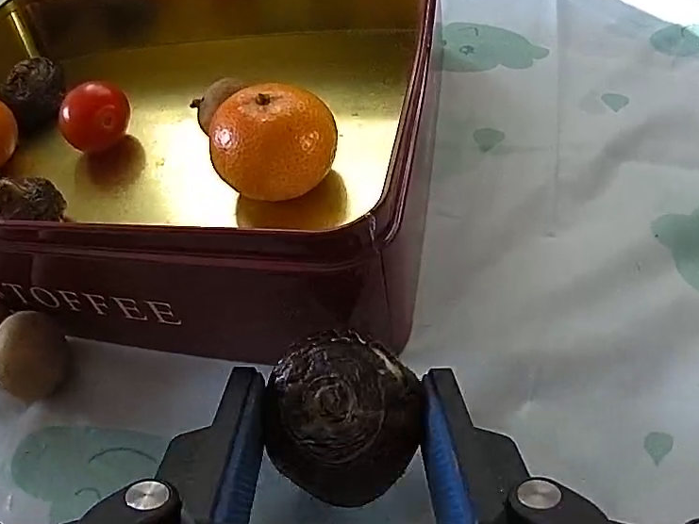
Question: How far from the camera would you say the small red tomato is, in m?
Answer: 0.215 m

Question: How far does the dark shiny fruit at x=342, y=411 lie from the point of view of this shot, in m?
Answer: 0.107 m

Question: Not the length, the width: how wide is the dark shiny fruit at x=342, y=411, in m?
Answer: 0.032 m

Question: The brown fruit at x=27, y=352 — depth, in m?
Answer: 0.141 m

